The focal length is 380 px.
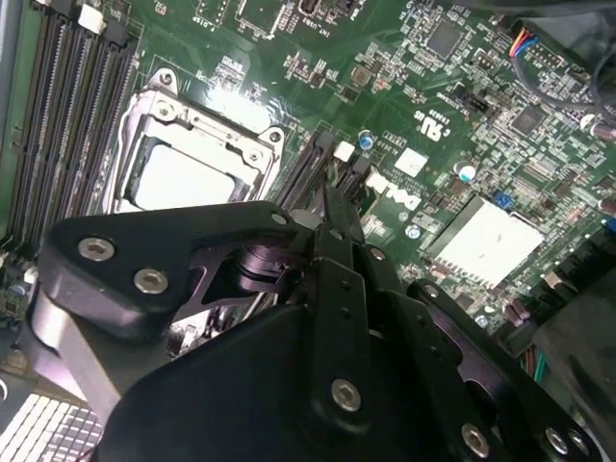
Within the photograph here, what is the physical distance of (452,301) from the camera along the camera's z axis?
12.4cm

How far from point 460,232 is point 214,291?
14.8 cm

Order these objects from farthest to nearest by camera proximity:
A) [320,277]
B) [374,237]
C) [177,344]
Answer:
[177,344]
[374,237]
[320,277]

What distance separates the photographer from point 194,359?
0.066 metres

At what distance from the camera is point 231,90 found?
6.93 inches

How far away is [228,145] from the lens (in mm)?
185

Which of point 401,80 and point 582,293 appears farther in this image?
point 582,293

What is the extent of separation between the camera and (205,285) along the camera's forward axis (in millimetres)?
101

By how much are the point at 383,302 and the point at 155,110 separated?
137 millimetres

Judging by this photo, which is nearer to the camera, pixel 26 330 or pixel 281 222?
pixel 26 330

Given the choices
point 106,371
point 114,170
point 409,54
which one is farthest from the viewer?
point 114,170

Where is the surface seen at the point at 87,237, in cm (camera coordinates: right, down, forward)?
(-4.3, 0.2, 7.5)

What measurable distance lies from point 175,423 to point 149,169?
159mm

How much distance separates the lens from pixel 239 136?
0.599ft

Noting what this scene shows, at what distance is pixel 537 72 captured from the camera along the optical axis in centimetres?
17.2

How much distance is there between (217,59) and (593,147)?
0.619 ft

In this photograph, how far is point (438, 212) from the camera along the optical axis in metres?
0.209

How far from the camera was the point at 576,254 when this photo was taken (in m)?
0.220

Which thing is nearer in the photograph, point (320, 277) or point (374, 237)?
point (320, 277)

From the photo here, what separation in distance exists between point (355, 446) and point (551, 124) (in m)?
0.186

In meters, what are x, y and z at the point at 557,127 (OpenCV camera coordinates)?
(0.123, -0.049, 0.184)

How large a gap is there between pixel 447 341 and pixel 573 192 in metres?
0.147

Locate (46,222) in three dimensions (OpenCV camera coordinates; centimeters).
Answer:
(-14.7, -0.3, 21.3)
